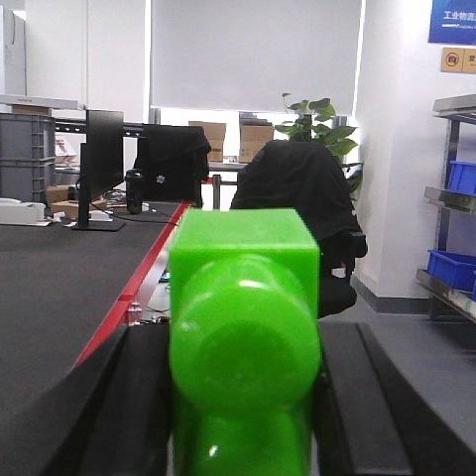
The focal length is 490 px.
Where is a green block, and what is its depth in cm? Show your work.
Location: (243, 265)
Opposite edges: (171, 342), (318, 342)
Apparent size = 318 − 171 = 147 px
Real size ≈ 2.7 cm
Depth = focal length × real size ÷ apparent size = 490 × 2.7 ÷ 147 = 9.0 cm
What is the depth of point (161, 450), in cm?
8.8
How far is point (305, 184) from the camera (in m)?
2.446
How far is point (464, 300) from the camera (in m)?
2.443
